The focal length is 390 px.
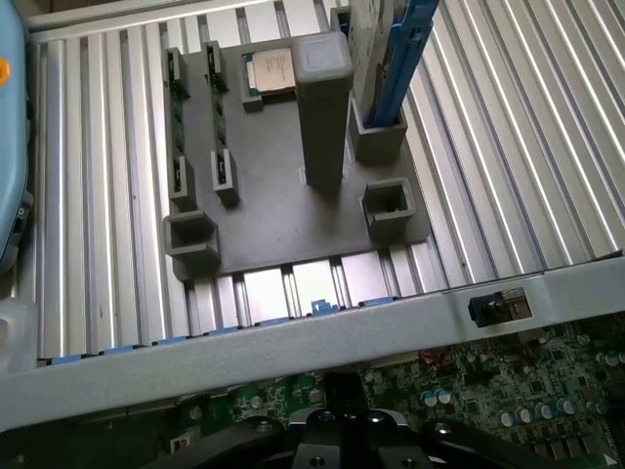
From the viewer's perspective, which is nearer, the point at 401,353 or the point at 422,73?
the point at 401,353

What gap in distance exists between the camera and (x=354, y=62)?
1.036ft

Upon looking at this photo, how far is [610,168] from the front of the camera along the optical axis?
327 millimetres

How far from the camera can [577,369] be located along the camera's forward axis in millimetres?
258

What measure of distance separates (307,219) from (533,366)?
0.640 ft

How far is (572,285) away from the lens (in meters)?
0.126

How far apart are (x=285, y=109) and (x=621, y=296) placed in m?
0.288

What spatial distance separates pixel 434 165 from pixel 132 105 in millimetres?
285

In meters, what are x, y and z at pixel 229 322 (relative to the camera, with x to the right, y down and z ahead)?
(-0.064, 0.065, 0.296)

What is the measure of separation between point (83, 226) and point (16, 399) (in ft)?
0.776

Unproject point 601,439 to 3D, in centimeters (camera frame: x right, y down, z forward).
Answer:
(18.6, 12.9, 24.5)

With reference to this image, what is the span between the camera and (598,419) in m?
0.249

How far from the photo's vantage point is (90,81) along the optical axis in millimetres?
370

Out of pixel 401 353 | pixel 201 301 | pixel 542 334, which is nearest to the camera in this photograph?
pixel 401 353

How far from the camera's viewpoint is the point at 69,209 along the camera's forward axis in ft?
1.084

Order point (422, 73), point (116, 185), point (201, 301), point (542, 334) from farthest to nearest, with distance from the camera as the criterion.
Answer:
point (422, 73), point (116, 185), point (201, 301), point (542, 334)

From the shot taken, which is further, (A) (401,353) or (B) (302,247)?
(B) (302,247)

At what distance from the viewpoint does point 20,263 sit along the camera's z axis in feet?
1.028

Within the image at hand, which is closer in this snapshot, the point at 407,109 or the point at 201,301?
the point at 201,301

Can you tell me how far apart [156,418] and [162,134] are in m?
0.240

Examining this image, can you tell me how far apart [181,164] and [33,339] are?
176 millimetres

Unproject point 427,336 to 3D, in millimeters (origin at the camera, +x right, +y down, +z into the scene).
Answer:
(37, 31, 123)

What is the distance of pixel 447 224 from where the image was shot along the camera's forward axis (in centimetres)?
31.6
